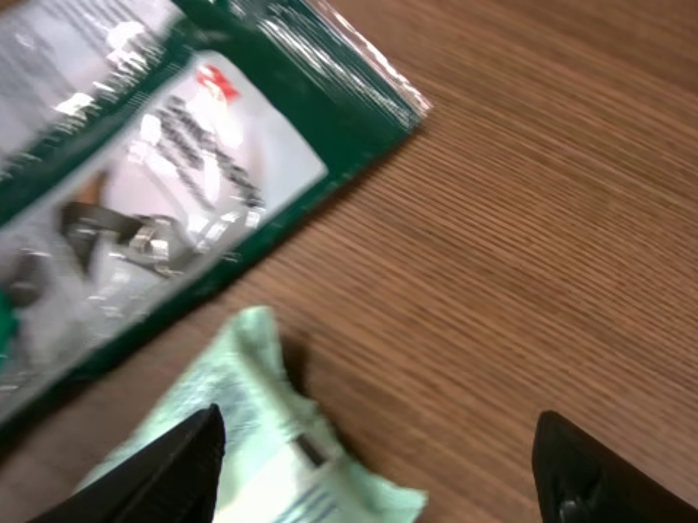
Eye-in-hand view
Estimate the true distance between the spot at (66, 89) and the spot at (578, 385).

208 millimeters

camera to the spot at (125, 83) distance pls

173 millimeters

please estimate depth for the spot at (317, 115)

167 millimeters

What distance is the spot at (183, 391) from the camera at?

150 millimeters

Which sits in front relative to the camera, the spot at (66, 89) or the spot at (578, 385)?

the spot at (578, 385)

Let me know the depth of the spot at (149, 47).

175 millimeters

